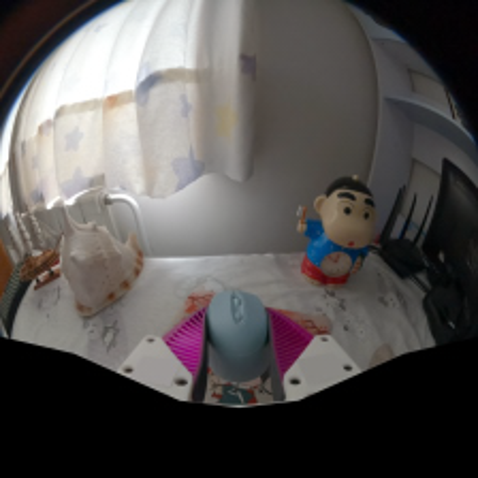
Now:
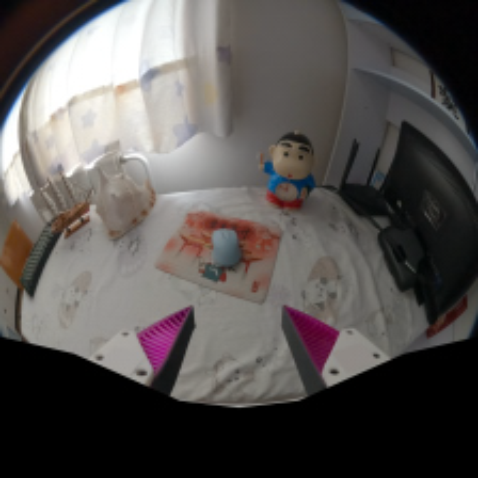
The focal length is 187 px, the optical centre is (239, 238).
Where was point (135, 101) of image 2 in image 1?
[127, 120]
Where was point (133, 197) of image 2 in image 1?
[107, 262]
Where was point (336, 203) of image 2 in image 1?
[379, 268]
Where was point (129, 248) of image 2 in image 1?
[102, 337]
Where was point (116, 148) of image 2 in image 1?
[101, 183]
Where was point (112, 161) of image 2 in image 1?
[94, 200]
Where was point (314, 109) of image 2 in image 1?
[347, 149]
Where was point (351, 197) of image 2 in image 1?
[393, 258]
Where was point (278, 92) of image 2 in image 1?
[309, 125]
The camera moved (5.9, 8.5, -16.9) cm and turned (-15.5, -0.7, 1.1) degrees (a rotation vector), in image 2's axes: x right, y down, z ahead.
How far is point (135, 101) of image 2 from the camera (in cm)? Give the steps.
Same point in image 1: (127, 120)
Lens distortion: too large to triangulate
Depth ≈ 41.2 cm
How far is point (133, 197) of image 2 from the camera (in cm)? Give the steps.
Same point in image 1: (107, 262)
Lens distortion: too large to triangulate
Depth ≈ 44.6 cm
